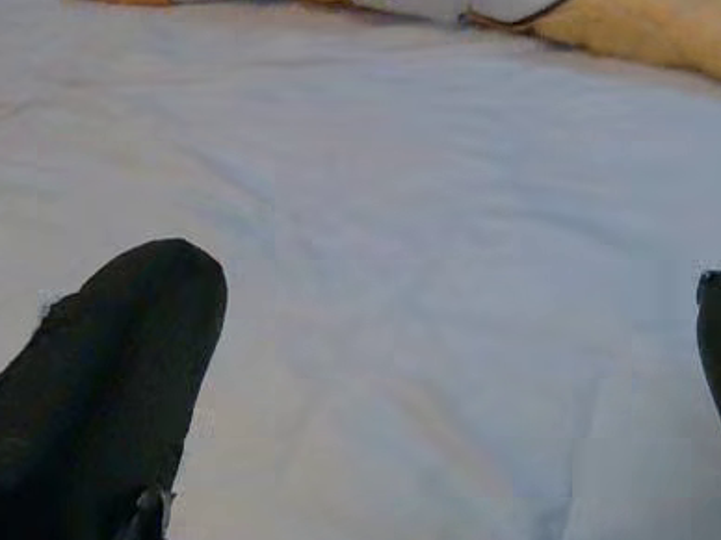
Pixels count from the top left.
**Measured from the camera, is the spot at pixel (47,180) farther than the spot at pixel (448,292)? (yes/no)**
yes

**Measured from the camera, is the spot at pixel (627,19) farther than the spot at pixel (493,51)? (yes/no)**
no

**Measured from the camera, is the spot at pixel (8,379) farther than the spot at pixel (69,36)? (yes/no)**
no

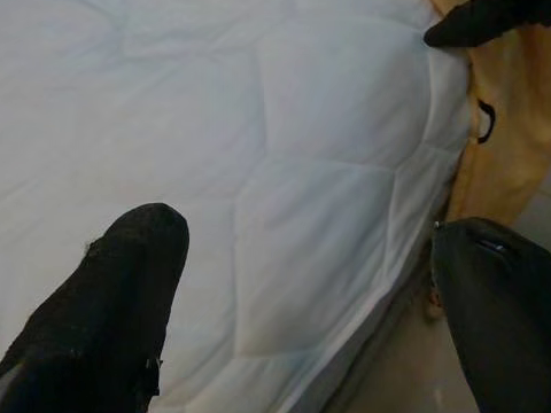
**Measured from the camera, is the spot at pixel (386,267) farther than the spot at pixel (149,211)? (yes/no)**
yes

